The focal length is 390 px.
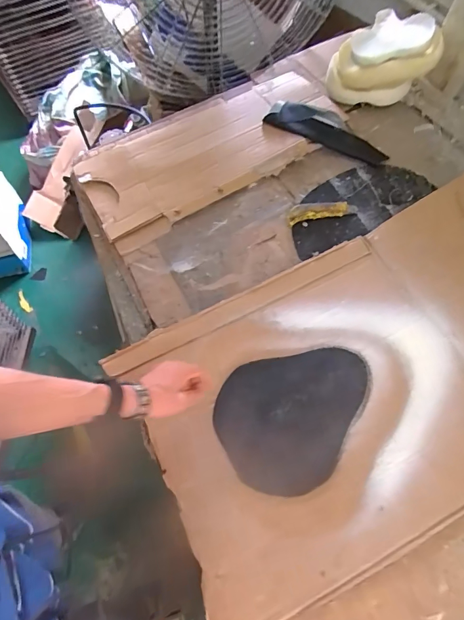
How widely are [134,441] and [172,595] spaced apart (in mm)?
483

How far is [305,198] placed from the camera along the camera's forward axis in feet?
2.749

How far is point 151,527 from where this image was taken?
4.242 feet

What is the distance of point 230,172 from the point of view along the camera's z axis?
850 mm

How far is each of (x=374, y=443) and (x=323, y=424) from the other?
82 mm

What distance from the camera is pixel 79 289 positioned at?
1740 mm

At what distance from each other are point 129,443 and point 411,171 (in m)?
1.225

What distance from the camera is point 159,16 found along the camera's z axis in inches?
37.15

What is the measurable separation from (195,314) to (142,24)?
2.509 ft

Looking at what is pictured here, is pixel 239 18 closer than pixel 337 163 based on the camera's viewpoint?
No

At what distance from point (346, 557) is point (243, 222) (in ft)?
1.999

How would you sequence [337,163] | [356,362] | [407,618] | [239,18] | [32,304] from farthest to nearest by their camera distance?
[32,304] > [239,18] > [337,163] > [356,362] > [407,618]

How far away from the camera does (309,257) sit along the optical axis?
30.39 inches

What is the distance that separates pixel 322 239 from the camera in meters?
0.792

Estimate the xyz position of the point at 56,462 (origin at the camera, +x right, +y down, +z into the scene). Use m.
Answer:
(-0.597, 0.515, 1.303)

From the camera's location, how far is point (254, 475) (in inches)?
23.82

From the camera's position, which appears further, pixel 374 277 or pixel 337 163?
pixel 337 163

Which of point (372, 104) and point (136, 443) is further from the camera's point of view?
point (136, 443)

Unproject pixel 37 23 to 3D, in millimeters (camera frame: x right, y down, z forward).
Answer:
(-930, -1371, 1838)

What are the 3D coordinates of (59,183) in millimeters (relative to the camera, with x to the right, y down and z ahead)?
(-847, -619, 1884)

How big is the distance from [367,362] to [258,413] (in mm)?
208

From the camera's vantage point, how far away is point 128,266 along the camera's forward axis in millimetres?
796

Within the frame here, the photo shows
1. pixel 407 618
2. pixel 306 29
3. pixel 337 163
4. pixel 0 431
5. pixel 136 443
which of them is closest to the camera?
pixel 0 431
